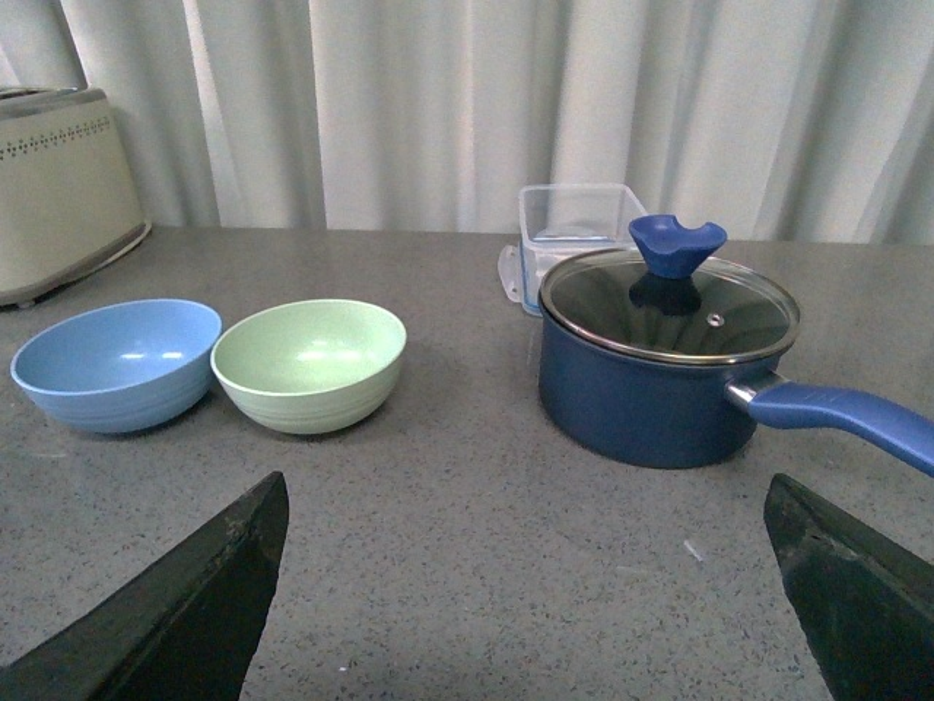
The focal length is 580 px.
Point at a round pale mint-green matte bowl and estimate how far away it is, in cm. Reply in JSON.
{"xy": [310, 364], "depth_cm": 46.4}
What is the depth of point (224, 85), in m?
0.689
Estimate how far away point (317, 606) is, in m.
0.291
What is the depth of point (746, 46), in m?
0.635
